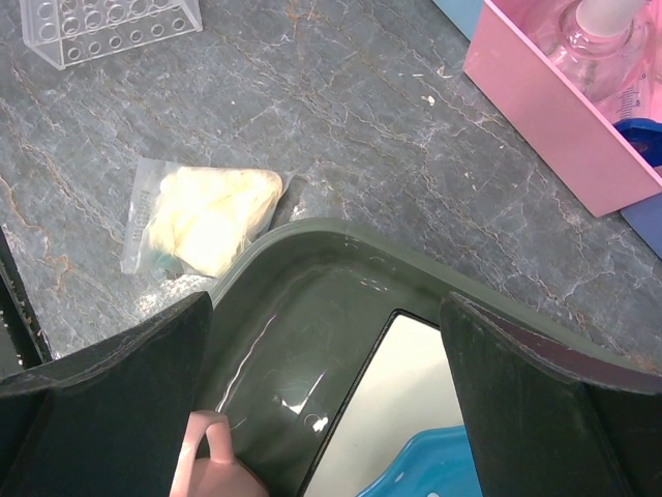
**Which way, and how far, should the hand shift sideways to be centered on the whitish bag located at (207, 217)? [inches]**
Left 3.3 in.

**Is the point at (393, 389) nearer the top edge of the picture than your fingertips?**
Nope.

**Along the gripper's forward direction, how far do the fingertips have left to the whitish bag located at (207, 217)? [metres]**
0.123 m.

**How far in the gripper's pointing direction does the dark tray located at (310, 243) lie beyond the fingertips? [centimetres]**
8.6 cm.

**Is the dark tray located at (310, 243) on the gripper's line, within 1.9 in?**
Nope.

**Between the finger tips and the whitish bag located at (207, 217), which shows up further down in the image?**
The finger tips.

